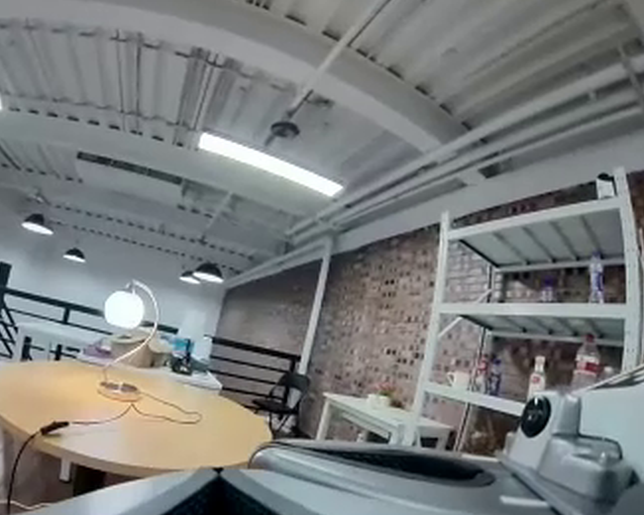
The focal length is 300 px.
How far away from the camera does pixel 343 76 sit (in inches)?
72.52

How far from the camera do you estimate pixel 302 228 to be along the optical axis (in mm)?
4265

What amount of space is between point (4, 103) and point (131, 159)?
1.697m

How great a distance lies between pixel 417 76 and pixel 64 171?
15.835 feet

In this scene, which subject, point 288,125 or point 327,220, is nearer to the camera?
point 288,125

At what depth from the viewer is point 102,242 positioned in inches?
179.96

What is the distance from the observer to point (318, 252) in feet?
14.265

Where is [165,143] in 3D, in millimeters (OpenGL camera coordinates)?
(-1641, 1355, -3019)

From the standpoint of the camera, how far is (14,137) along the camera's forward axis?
85.64 inches

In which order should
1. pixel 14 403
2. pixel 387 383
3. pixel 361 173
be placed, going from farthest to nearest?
pixel 361 173, pixel 387 383, pixel 14 403

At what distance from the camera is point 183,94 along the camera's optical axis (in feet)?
7.820

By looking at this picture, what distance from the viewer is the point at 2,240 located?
3.470m

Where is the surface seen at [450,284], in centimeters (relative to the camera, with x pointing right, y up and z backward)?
(103.7, -18.7, -249.1)

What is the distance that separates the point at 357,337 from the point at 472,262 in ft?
4.473

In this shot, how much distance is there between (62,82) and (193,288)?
3.989 meters

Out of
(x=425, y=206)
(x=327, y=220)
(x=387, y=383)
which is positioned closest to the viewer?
(x=387, y=383)

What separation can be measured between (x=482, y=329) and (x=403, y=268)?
3.389 ft

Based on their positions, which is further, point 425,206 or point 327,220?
point 327,220

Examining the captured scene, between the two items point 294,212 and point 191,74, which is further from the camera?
point 294,212

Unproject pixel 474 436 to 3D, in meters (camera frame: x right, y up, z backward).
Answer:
(1.065, -1.079, -1.764)

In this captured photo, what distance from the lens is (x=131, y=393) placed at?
0.766 meters

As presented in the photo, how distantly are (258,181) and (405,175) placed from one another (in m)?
1.696

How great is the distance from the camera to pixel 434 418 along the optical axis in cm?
209.4
